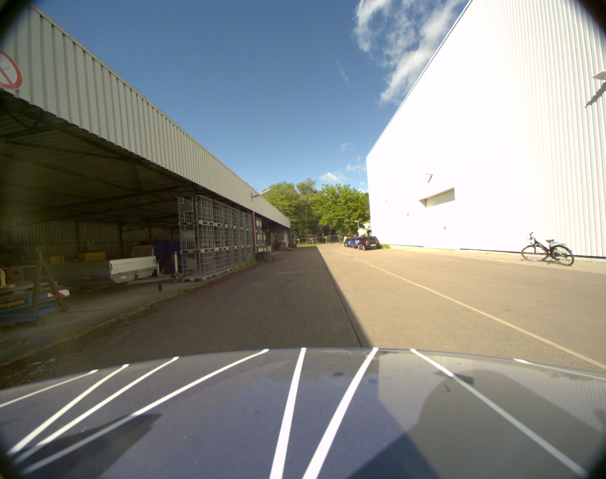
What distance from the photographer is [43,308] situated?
13.7ft

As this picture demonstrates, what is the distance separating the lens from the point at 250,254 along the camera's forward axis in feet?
52.4

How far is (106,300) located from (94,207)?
11.7 meters

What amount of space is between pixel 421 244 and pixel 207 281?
60.4ft

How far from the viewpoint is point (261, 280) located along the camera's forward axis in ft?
30.5

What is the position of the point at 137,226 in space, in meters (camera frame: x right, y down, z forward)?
(-17.90, -1.68, 22.84)

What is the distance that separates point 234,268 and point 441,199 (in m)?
16.7

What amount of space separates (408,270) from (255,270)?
7.94m

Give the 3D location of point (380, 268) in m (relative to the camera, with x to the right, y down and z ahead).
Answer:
(3.93, 1.40, 11.03)

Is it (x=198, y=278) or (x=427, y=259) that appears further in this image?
(x=427, y=259)

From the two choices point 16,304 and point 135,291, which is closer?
point 16,304

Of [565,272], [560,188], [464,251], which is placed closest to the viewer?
[565,272]

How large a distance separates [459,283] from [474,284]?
14.8 inches

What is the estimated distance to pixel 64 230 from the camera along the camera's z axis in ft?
52.9

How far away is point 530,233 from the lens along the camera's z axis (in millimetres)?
9706

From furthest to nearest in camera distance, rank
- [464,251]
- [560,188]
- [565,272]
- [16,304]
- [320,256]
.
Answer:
[320,256] → [464,251] → [560,188] → [565,272] → [16,304]

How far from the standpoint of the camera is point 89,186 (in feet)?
35.7

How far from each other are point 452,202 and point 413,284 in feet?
39.9

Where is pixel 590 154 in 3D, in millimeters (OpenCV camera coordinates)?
(10039, -3066, 7472)

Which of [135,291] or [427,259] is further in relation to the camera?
[427,259]

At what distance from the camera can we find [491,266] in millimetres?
8959

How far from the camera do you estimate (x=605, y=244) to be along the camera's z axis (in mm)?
7227

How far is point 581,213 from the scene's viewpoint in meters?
7.80
